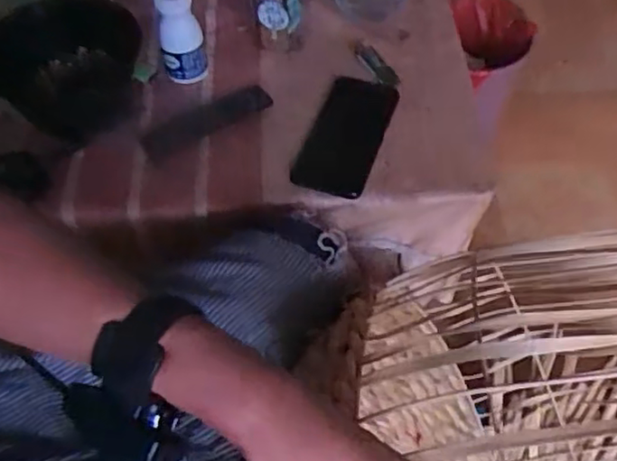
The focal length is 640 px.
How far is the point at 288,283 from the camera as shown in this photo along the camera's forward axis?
1.808 ft

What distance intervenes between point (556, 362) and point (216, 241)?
0.440 m

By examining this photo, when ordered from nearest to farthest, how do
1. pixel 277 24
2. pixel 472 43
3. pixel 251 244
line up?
pixel 251 244
pixel 277 24
pixel 472 43

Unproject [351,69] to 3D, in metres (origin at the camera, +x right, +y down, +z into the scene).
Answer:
(0.050, -0.188, 0.743)

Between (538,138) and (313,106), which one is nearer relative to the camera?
(313,106)

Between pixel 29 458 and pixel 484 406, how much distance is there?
552 millimetres

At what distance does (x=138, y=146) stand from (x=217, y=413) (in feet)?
1.430

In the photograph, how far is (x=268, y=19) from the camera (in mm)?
728

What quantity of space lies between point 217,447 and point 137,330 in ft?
0.614

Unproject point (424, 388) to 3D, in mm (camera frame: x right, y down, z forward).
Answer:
(138, 189, 761)

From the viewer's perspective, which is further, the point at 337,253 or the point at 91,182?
the point at 91,182

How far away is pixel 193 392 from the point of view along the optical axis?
310mm

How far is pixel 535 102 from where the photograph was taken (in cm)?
124.3

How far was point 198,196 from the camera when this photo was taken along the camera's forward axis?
64.5 cm

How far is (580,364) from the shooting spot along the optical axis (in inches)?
29.42

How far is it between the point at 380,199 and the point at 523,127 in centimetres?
67.9

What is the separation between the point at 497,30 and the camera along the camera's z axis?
114.1 centimetres

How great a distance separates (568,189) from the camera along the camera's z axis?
114.7 cm

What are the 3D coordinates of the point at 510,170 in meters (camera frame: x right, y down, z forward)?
(0.379, -0.113, 1.191)

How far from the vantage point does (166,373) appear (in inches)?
12.28

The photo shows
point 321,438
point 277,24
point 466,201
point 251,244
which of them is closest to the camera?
point 321,438

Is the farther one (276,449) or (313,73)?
(313,73)

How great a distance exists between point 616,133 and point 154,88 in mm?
838
